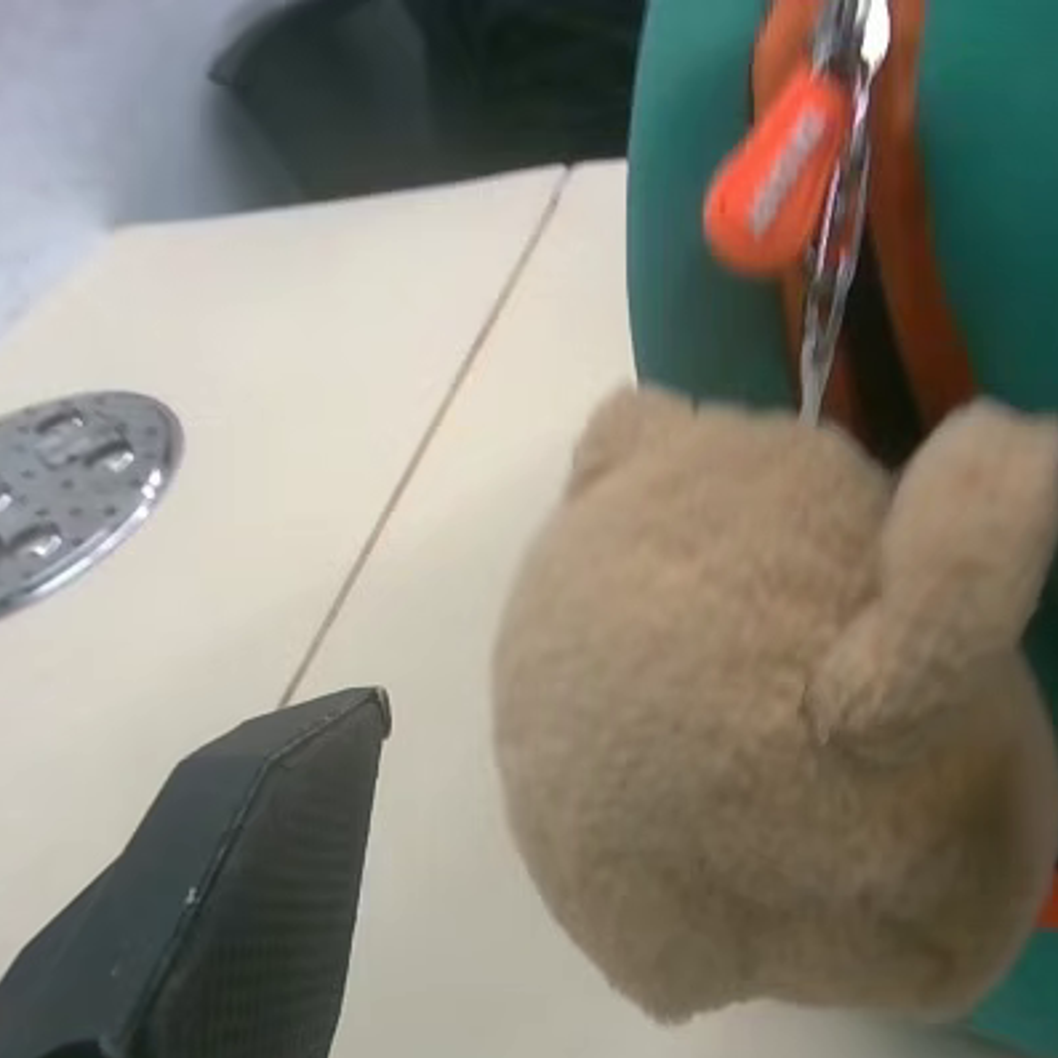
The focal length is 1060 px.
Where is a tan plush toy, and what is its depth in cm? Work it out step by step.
Position in the image: (774, 720)
Opposite edges: (773, 999), (781, 413)
Size in pixels = √((781 − 773)² + (999 − 413)²) = 586 px
True size ≈ 6.2 cm
Distance from the camera = focal length × true size / size in pixels = 1060 × 6.2 / 586 = 11.2 cm
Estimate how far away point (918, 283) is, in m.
0.110
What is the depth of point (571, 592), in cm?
10.9
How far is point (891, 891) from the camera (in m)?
0.102
